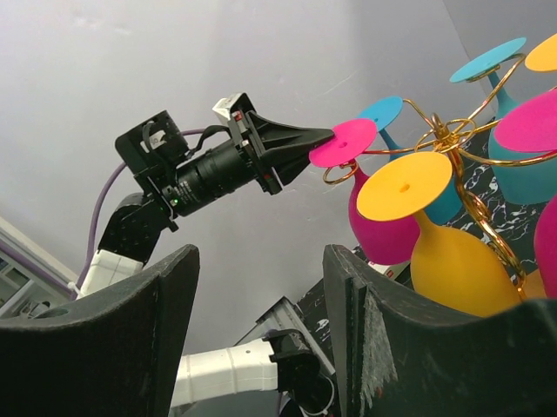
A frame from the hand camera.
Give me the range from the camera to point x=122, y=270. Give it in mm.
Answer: approx. 388 mm
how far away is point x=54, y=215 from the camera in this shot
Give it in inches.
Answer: approx. 26.4 in
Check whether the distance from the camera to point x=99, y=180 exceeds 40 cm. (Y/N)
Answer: Y
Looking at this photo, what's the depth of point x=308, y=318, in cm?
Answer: approx. 74.9 cm
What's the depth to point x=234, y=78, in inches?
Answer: approx. 27.5 in
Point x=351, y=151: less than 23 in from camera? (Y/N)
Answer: Y
